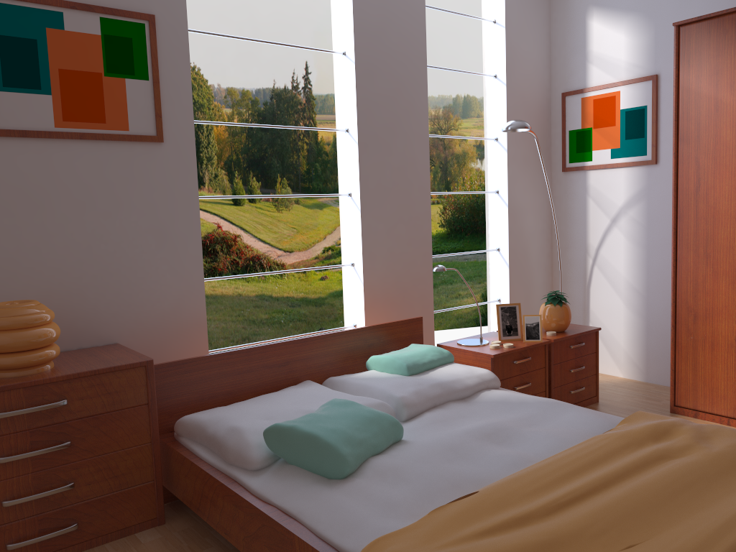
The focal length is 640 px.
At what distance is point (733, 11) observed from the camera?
296 centimetres

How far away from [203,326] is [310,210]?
9.10 ft

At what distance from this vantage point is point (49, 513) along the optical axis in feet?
6.91

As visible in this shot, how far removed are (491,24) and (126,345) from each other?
2957 mm

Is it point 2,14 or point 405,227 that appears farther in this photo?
point 405,227

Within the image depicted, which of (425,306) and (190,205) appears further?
(425,306)

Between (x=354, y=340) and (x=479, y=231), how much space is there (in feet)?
10.8

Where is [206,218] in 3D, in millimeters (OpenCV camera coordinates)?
(-1273, -456, 5028)

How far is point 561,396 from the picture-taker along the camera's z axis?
3.37m

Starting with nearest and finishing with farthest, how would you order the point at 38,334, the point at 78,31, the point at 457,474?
1. the point at 457,474
2. the point at 38,334
3. the point at 78,31

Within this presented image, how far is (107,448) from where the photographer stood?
221cm

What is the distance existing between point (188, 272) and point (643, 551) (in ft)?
6.71

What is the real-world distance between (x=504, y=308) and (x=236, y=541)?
6.03 ft

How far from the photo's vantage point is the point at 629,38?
12.6 feet

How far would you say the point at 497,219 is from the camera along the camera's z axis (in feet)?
13.7

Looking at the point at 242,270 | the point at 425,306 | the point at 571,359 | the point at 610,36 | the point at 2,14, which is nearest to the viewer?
the point at 2,14

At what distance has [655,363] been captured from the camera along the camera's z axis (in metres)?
3.89

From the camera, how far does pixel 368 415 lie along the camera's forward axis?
2204mm

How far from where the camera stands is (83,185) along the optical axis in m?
2.50

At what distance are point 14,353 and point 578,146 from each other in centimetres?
345

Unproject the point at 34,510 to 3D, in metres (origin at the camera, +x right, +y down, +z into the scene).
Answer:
(-1.09, 0.77, 2.08)

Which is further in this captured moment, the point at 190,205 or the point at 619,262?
the point at 619,262

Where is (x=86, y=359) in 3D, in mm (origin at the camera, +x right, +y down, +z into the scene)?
(-1027, 306, 2326)
